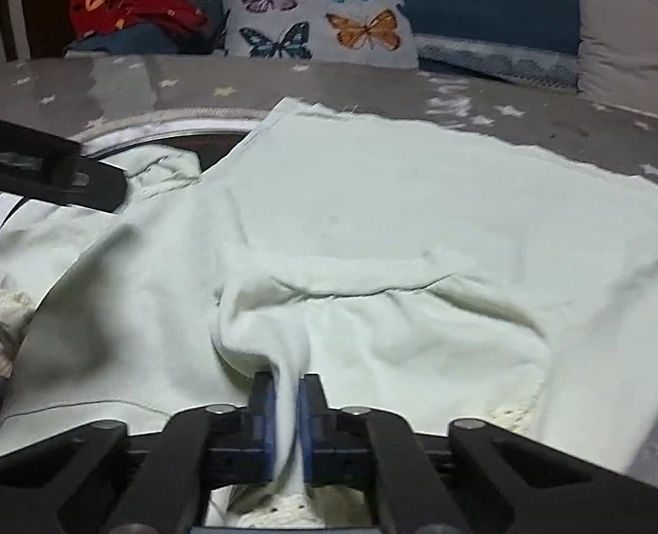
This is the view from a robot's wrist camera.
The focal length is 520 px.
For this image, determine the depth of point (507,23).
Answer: ~159.6cm.
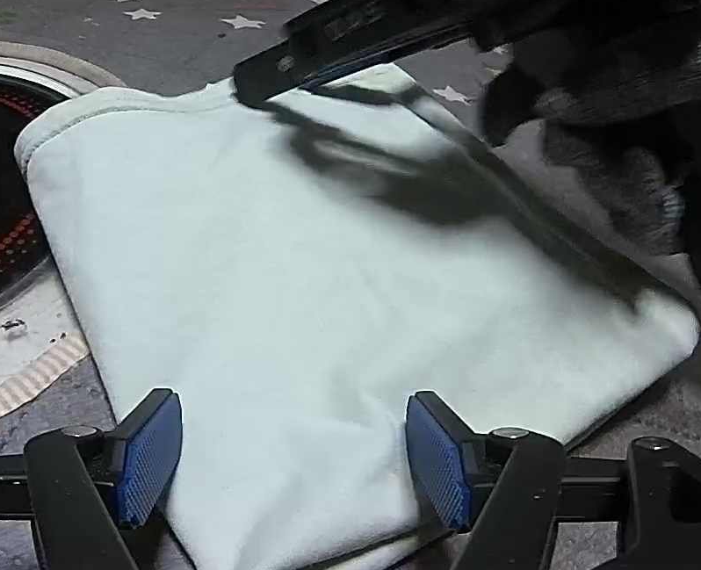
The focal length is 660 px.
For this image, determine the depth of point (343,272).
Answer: ~19.9cm.
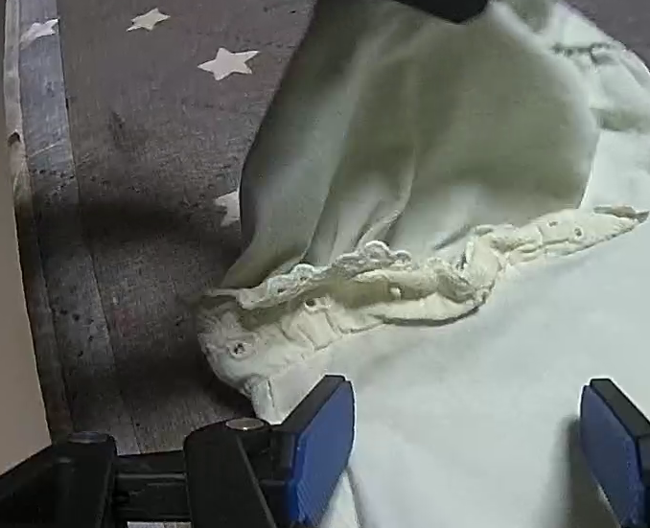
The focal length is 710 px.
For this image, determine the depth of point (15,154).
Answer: ~26.5cm.
